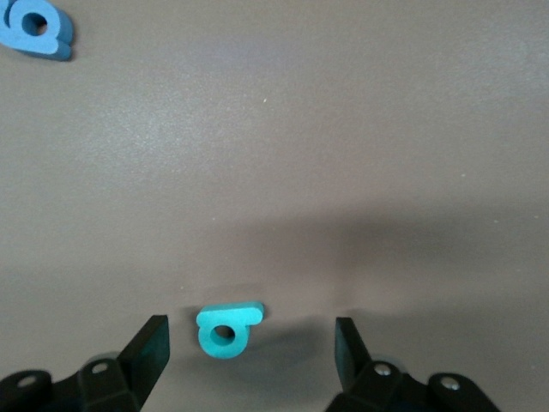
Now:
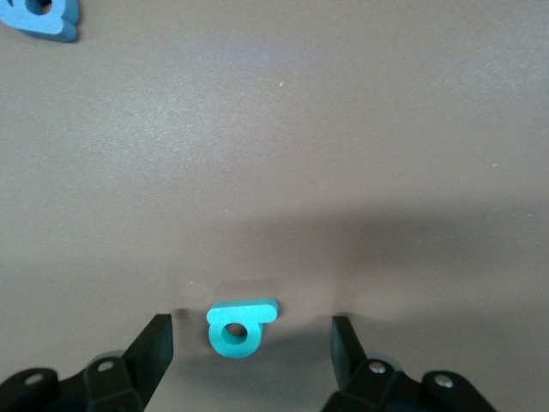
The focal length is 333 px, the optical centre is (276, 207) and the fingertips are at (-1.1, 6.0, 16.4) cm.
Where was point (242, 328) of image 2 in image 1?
[230, 330]
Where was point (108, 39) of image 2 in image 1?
[101, 58]
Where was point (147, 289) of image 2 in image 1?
[141, 294]
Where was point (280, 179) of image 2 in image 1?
[265, 189]
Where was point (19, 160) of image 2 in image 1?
[15, 173]
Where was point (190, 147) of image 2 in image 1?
[180, 159]
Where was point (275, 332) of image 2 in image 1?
[262, 333]
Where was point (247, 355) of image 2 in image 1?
[235, 356]
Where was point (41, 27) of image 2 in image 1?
[37, 48]
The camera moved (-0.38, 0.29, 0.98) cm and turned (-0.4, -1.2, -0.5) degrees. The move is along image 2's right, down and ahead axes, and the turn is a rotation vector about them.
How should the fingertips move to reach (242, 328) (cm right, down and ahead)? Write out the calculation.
Match in image 1: (230, 330)
Lens distortion: small
With the camera's turn undone = (230, 330) rotated by (0.4, 1.2, 0.5) degrees = (236, 327)
Disparity in x = 236 - 242 = -6 px, too small to triangulate
Estimated depth ~ 15.7 cm
Right of the camera = (x - centre x) * depth / focal length = (242 - 276) * 15.7 / 333 = -1.6 cm
Down from the camera = (y - centre y) * depth / focal length = (328 - 207) * 15.7 / 333 = 5.7 cm
From the fingertips = (right, down, depth) - fingertips = (-1.6, 5.7, 15.7) - (-1.1, 6.0, 16.4) = (-0.5, -0.3, -0.7) cm
Would closing now pinch that exact spot? yes
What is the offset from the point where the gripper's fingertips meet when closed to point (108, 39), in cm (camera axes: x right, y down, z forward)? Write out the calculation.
Match in image 1: (101, 58)
Lens distortion: small
With the camera's turn undone = (101, 58) rotated by (0.4, 1.2, 0.5) degrees = (111, 55)
Disparity in y = 55 - 39 = 16 px
Pixels from centre = 55 - 207 = -152 px
Depth = (focal length * move down - pixels from centre * move ahead) / disparity = (333 * 0.29 - (-152) * 0.98) / 16 = (96.57 - (-148.96)) / 16 = 245.53 / 16 = 15.3 cm
Right of the camera = (x - centre x) * depth / focal length = (108 - 276) * 15.3 / 333 = -7.7 cm
Down from the camera = (y - centre y) * depth / focal length = (39 - 207) * 15.3 / 333 = -7.7 cm
From the fingertips = (right, down, depth) - fingertips = (-7.7, -7.7, 15.3) - (-1.1, 6.0, 16.4) = (-6.6, -13.7, -1.1) cm
Would closing now pinch that exact spot? no
